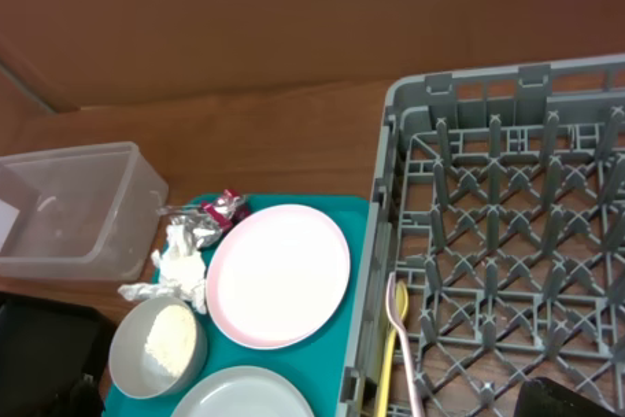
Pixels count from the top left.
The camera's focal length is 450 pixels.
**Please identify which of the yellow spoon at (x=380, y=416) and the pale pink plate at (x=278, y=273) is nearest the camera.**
Looks like the yellow spoon.

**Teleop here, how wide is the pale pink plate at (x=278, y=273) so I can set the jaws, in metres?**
Approximately 0.186 metres.

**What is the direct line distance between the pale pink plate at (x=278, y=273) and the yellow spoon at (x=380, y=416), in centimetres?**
Roughly 21.3 centimetres.

